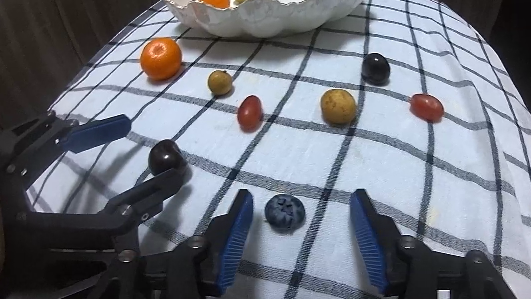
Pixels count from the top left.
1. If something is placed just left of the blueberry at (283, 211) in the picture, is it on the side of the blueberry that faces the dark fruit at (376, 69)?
no
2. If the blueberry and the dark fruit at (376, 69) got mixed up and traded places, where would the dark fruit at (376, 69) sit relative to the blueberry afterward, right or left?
left
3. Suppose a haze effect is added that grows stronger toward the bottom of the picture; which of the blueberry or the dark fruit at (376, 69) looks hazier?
the blueberry
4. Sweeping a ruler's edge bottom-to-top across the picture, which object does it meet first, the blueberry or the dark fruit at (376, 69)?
the blueberry
